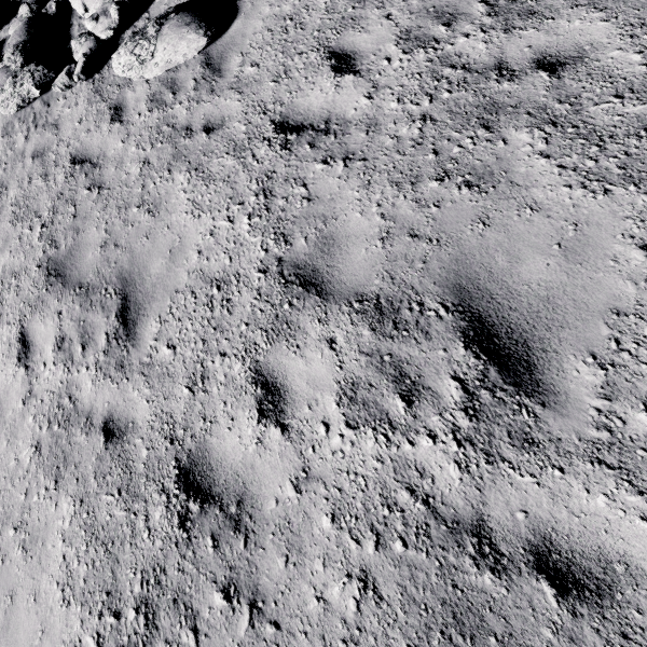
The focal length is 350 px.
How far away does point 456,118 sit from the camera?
3471 millimetres

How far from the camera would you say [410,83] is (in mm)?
3812

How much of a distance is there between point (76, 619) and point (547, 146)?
5912mm

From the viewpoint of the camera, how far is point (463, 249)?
2958mm

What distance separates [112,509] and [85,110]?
6840 millimetres

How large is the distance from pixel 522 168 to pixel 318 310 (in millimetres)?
2181

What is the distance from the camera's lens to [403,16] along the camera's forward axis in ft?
13.5

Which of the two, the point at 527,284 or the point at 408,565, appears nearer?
the point at 408,565

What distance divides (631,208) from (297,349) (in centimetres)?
285

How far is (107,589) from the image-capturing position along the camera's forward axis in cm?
308

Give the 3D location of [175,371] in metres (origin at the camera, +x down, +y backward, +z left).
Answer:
(0.52, -3.71, 1.61)

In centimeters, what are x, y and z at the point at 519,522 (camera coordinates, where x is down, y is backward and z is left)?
(126, -224, -124)

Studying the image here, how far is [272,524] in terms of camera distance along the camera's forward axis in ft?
9.13

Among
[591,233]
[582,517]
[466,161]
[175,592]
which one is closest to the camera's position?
[582,517]

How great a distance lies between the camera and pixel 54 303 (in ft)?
16.0

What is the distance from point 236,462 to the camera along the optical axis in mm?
3101

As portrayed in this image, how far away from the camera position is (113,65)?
236 inches

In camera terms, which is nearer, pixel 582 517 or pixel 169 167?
pixel 582 517

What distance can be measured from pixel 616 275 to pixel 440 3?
3.76 m

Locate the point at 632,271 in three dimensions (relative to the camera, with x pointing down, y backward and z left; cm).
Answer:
(-37, -247, -218)

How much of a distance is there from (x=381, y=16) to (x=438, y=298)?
12.8ft

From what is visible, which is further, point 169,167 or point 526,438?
point 169,167

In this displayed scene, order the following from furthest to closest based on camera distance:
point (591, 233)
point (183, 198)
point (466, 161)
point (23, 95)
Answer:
point (23, 95) > point (183, 198) > point (466, 161) > point (591, 233)
